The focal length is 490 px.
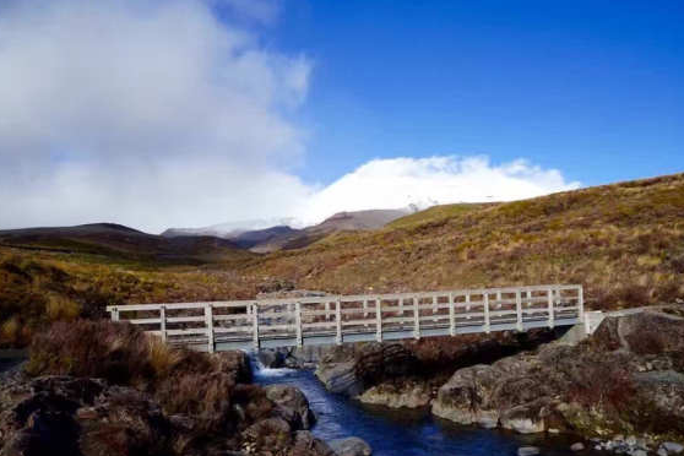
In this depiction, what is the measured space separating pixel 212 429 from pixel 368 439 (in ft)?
18.7

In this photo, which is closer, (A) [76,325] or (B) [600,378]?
(A) [76,325]

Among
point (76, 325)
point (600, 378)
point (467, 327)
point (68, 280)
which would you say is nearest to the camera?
point (76, 325)

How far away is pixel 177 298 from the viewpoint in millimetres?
32922

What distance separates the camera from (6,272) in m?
22.9

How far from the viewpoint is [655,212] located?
137ft

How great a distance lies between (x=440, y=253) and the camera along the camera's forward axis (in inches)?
1893

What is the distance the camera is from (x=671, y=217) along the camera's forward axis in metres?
38.7

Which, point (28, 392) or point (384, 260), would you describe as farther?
point (384, 260)

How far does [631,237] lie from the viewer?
3504 cm

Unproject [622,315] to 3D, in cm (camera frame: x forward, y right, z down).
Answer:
(1942, 1139, 358)

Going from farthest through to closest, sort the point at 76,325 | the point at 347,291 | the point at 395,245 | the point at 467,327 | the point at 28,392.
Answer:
the point at 395,245, the point at 347,291, the point at 467,327, the point at 76,325, the point at 28,392

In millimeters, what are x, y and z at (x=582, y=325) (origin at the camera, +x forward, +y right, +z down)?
(20877, 10526, 4271)

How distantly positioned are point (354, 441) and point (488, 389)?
5.86 meters

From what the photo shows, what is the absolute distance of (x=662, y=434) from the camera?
42.7ft

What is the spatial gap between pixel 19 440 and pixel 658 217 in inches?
1792

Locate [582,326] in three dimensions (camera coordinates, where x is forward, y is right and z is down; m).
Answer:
(20.86, 10.52, 4.32)

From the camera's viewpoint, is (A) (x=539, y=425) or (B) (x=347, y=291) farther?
(B) (x=347, y=291)

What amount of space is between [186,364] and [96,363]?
110 inches

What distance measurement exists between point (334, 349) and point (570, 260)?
21082 mm

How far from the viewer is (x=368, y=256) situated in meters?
59.0

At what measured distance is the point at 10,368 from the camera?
439 inches

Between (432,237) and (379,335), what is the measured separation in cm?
4628
